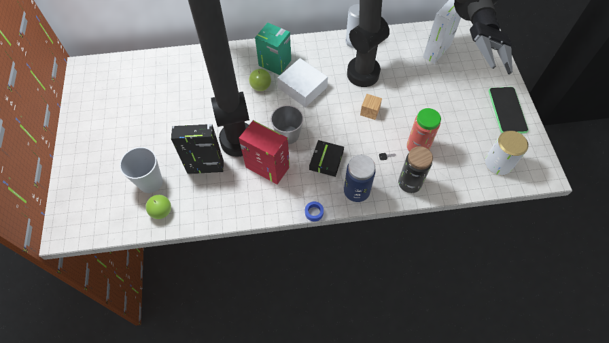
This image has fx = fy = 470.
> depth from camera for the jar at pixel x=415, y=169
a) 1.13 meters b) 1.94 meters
a
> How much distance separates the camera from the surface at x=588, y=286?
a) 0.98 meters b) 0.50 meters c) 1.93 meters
c
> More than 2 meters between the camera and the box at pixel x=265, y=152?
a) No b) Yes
a
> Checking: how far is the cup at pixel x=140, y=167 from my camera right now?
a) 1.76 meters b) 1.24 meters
b
